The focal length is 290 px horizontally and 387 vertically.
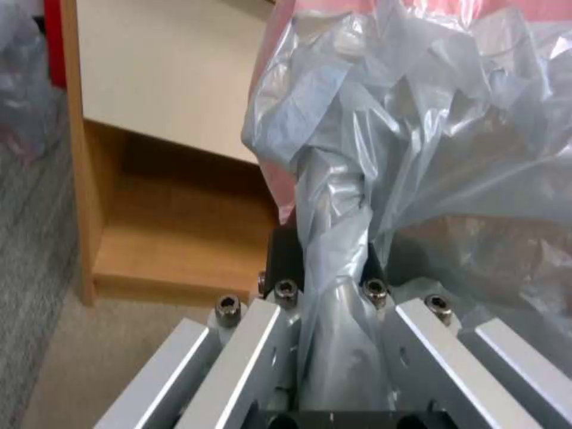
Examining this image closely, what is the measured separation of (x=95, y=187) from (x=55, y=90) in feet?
1.651

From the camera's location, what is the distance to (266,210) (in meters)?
0.685

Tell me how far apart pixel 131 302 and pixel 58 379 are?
0.124 metres

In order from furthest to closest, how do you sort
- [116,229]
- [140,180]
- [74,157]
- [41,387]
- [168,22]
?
1. [140,180]
2. [116,229]
3. [41,387]
4. [74,157]
5. [168,22]

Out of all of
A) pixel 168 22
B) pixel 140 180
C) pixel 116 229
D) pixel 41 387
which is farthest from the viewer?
pixel 140 180

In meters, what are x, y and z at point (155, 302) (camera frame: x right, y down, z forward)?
(-0.231, 0.117, 0.512)

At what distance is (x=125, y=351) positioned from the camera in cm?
45.7

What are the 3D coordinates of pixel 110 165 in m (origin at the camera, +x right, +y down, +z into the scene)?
(-0.291, -0.061, 0.478)

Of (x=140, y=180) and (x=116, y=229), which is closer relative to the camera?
(x=116, y=229)

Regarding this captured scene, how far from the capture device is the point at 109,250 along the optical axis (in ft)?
1.543

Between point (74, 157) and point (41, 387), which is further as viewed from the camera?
point (41, 387)

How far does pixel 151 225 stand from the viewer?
531mm

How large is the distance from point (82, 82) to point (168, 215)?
0.943 ft

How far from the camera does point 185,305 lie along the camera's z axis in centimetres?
52.8

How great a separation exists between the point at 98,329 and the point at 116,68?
1.067 ft

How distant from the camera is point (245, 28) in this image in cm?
29.5

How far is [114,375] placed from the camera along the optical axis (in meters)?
0.435

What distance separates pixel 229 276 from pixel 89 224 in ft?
0.751

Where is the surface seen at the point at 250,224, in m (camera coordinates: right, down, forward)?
(-0.079, 0.017, 0.636)

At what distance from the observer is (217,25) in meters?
0.289

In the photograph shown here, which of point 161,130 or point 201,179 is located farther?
point 201,179

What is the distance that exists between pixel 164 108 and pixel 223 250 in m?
0.282

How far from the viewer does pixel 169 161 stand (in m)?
0.648
